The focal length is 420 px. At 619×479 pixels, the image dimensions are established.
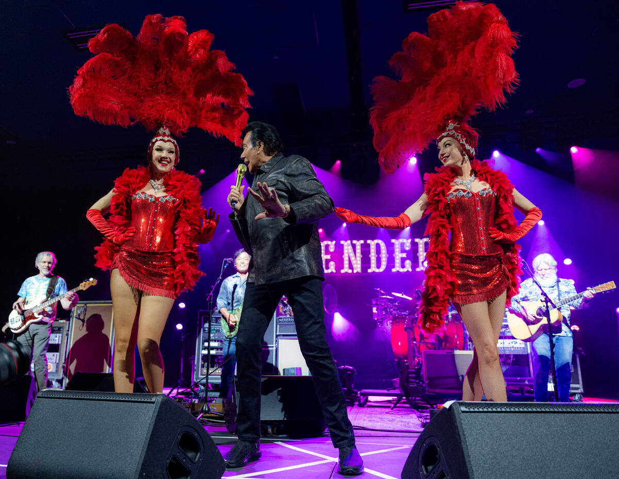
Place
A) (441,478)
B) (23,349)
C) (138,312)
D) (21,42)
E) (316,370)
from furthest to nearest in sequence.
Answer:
(21,42)
(138,312)
(316,370)
(441,478)
(23,349)

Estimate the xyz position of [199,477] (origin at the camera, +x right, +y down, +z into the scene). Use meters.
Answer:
(-0.37, 0.81, 1.44)

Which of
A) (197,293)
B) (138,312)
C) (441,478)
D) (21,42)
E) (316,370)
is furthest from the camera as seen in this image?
(197,293)

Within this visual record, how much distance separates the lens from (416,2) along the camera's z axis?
5.32 meters

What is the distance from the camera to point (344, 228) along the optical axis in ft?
31.2

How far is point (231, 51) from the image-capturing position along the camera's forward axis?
250 inches

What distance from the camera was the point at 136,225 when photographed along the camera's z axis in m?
2.67

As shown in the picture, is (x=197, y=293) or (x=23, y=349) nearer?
(x=23, y=349)

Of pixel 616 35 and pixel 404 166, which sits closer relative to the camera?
pixel 616 35

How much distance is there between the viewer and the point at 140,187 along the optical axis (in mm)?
2828

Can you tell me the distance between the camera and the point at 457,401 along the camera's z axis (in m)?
1.23

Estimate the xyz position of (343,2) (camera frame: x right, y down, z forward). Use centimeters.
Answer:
(43, -298, 534)

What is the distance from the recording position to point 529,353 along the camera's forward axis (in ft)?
21.0

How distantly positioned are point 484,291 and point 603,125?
25.1 feet

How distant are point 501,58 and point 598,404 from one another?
2037 mm

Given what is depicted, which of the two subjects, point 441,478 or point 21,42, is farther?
point 21,42

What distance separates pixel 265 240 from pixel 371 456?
131 centimetres

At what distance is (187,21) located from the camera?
5695mm

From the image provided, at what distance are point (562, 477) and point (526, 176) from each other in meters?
8.44

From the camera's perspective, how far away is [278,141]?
266 centimetres

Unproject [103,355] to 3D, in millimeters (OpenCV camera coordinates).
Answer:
(-3550, 2009, 7328)

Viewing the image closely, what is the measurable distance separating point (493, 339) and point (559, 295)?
3.70 meters

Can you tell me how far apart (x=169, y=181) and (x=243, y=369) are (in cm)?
137
